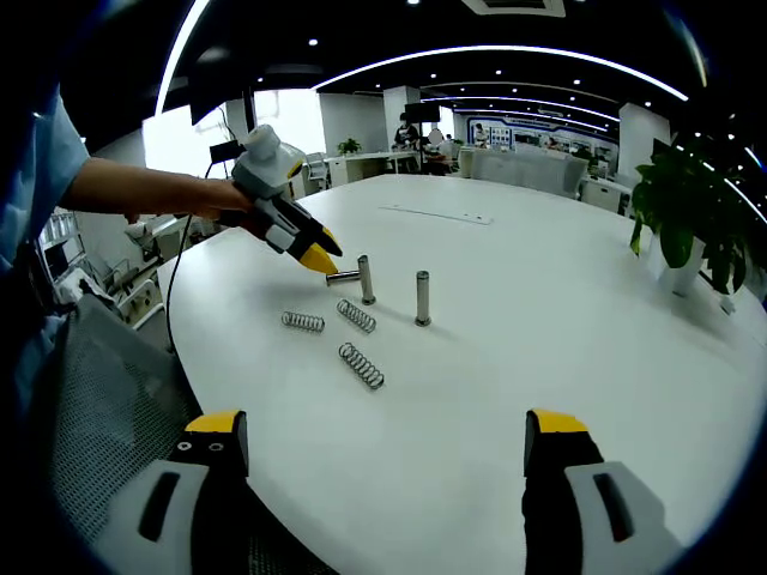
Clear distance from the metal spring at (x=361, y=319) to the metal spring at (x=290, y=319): 2.5 cm
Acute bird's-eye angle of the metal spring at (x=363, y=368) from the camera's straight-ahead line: 34 degrees
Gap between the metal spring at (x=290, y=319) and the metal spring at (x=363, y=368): 3.7 cm
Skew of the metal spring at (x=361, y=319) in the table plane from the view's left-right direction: 48 degrees
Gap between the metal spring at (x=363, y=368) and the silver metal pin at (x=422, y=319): 7.0 cm
